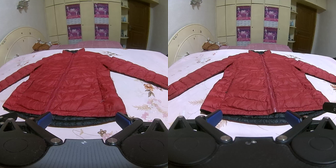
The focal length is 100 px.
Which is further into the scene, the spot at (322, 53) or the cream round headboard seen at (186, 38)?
the spot at (322, 53)
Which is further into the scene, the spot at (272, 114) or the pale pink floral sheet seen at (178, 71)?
the pale pink floral sheet seen at (178, 71)
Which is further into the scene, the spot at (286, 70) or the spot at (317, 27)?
the spot at (317, 27)
